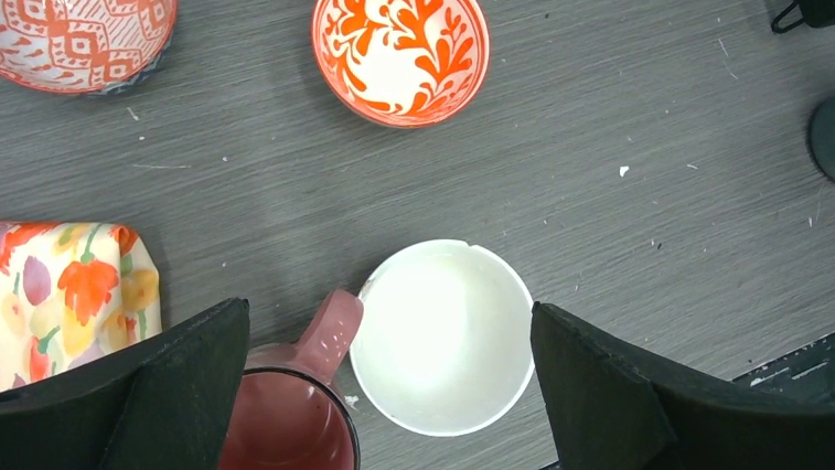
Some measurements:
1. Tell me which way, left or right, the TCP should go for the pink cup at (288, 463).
left
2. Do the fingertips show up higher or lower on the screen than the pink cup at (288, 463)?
Higher
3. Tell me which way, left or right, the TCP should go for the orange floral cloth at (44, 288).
left
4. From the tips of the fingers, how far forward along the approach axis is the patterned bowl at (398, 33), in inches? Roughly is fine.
10
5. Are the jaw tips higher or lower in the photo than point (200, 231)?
Lower
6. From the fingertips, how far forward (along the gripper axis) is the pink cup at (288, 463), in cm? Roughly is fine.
1
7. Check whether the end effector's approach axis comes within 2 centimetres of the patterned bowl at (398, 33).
No
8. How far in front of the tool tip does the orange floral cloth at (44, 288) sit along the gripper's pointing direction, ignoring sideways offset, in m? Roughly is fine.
0.07
